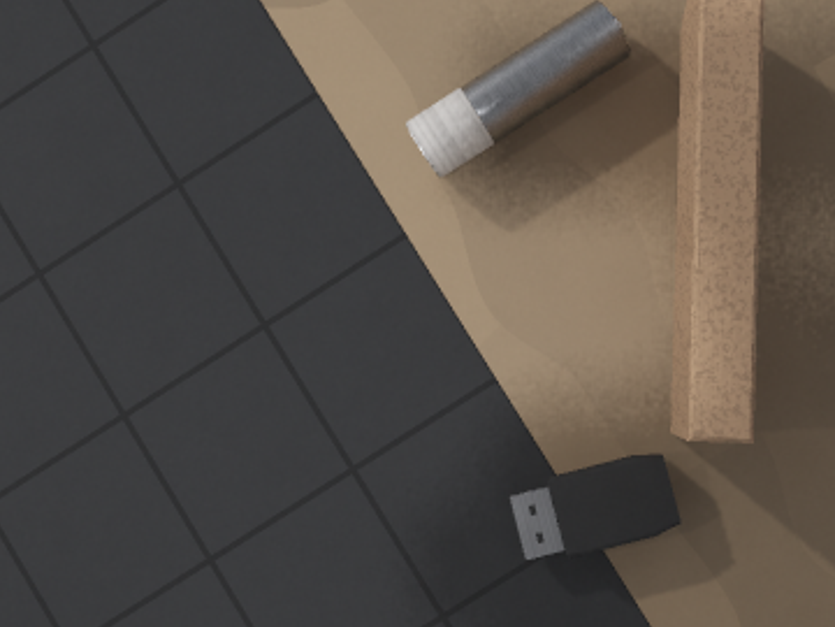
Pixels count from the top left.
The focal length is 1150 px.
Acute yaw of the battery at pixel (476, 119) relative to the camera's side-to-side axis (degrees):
32
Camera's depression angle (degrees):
80
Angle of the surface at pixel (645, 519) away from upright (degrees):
88
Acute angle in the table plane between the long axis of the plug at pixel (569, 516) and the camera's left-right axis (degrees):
14
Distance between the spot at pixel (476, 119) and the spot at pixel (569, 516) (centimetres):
9
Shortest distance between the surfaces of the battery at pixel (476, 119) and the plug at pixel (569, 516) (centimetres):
7
